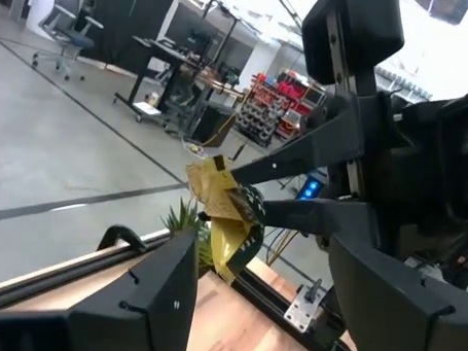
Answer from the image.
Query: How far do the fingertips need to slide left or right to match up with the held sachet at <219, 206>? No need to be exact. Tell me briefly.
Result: Should be 18 mm left.
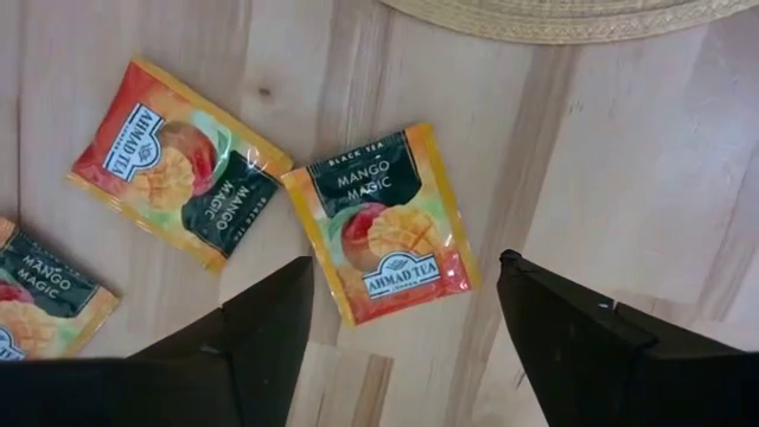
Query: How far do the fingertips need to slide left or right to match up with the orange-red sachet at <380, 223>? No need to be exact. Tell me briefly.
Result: Should be 9 mm left.
